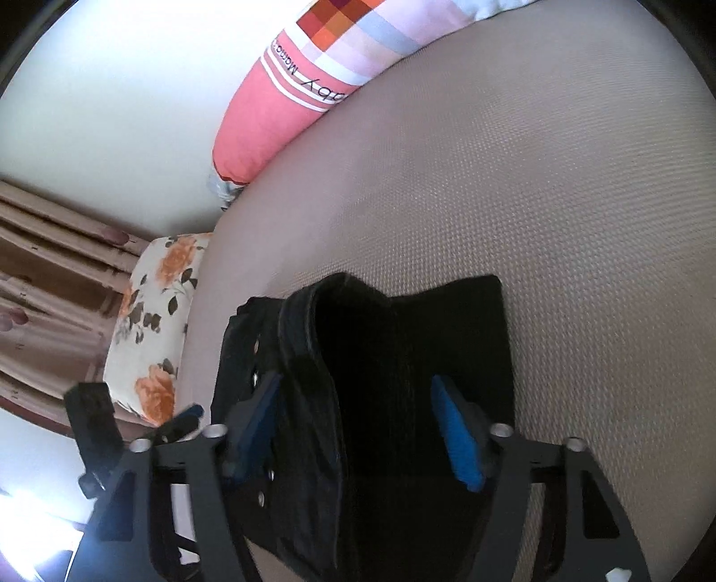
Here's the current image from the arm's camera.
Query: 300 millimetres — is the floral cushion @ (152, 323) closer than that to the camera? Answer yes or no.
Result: no
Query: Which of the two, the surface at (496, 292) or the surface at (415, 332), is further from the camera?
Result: the surface at (415, 332)
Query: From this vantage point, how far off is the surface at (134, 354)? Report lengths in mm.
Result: about 598 millimetres
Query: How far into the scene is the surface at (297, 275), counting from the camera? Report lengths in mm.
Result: about 264 millimetres
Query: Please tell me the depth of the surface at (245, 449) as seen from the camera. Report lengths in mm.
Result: about 66 millimetres
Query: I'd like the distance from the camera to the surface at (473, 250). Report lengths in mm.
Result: about 137 millimetres
